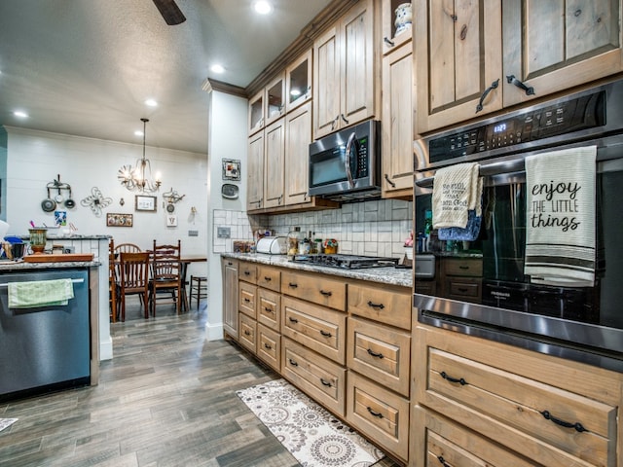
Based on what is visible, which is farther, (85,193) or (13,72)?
(85,193)

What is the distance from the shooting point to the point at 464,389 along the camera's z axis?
1.15 m

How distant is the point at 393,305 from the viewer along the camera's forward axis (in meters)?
1.47

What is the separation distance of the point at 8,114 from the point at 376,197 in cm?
508

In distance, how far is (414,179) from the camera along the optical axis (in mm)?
1326

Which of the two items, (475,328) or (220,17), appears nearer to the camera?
(475,328)

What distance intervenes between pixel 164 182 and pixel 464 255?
5853 mm

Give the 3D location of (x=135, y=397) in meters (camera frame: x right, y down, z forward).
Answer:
(-1.19, 1.11, 2.17)

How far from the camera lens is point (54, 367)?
2.19 metres

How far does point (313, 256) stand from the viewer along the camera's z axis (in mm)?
2375

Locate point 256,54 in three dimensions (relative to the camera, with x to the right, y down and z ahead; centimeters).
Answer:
(-49, -160, 287)

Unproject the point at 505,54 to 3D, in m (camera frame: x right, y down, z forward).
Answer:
(0.65, -0.59, 1.07)

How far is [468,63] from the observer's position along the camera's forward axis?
1169 mm

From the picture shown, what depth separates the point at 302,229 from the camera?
3270 mm

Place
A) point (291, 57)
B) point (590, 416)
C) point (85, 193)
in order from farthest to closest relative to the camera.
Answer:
point (85, 193), point (291, 57), point (590, 416)

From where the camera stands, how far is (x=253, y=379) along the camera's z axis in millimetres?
2422

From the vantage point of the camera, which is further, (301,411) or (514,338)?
(301,411)

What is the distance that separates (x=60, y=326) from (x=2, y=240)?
3.35 feet

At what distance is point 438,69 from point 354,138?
2.67 ft

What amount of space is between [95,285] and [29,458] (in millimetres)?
1075

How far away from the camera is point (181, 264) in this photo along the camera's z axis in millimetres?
4586

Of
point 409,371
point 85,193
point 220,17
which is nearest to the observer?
point 409,371

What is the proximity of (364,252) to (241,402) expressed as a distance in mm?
1366
